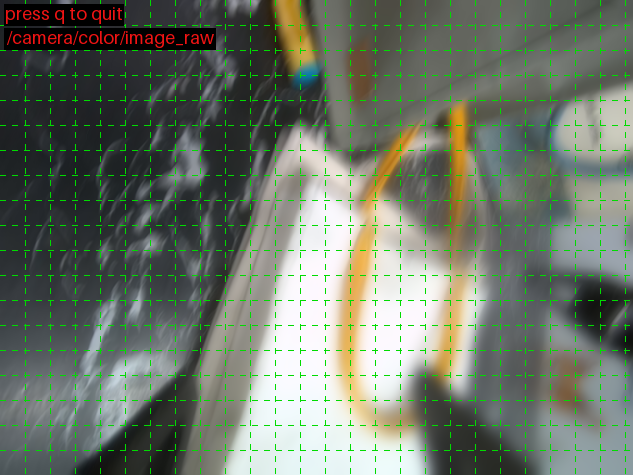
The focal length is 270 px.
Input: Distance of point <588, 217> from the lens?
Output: around 44.0 centimeters
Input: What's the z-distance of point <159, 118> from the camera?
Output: around 18.4 centimeters
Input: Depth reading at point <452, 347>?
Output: around 30.3 centimeters
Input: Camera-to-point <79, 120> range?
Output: around 15.9 centimeters
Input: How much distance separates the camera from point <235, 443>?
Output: around 17.2 centimeters
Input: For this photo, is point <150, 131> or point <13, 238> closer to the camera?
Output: point <13, 238>
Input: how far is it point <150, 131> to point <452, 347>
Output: around 34.6 centimeters
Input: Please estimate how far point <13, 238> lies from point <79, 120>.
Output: around 7.4 centimeters
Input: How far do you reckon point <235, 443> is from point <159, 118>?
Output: around 21.2 centimeters
